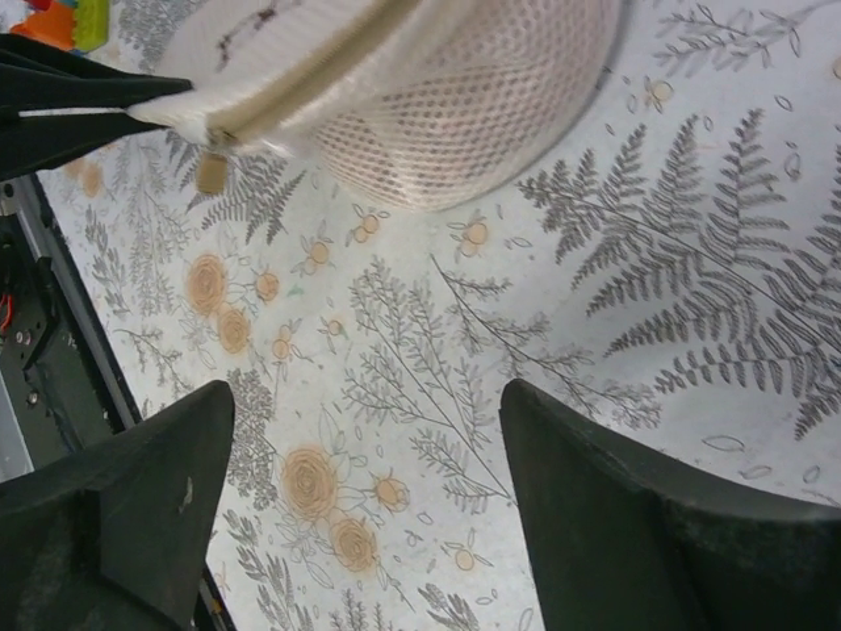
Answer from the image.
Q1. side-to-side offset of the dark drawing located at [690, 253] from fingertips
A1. For the dark drawing located at [690, 253]: 12.0 centimeters right.

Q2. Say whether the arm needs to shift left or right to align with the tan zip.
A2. Left!

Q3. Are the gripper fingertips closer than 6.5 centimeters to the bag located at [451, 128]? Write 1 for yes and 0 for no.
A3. 0

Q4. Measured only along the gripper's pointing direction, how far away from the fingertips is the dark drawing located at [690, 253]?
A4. 7.3 centimeters from the fingertips.

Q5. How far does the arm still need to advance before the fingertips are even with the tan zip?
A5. 7.6 centimeters ahead.

